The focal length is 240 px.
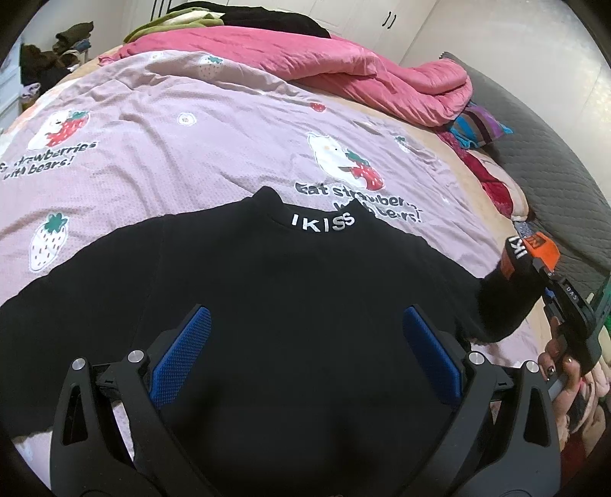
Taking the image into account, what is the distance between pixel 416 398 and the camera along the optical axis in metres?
0.19

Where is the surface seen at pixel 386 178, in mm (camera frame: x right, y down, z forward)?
(160, -129, 435)

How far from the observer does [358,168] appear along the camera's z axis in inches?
16.33

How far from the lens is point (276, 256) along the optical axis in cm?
23.7

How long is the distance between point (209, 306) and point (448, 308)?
30.2cm

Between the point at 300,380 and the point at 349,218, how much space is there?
212 millimetres

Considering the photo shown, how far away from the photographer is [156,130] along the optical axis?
10.56 inches

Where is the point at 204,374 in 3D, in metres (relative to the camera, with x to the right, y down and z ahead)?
(-0.076, 0.099, 0.146)

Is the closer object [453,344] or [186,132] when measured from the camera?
[453,344]

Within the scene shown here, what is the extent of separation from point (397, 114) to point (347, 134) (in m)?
0.53

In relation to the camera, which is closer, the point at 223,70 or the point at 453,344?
the point at 453,344

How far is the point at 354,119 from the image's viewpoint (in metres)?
0.57

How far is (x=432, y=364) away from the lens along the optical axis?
7.5cm

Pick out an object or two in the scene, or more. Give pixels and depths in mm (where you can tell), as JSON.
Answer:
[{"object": "pink strawberry sheet", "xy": [172, 145], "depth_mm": 267}, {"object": "black sweater", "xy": [306, 298], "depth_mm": 221}, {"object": "rumpled pink quilt", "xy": [363, 73], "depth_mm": 711}, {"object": "dark grey padded headboard", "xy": [554, 172]}]

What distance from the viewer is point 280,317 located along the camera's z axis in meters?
0.20

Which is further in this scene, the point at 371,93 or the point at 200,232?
the point at 371,93

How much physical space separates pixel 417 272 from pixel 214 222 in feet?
0.87

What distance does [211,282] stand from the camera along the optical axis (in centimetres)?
19.1
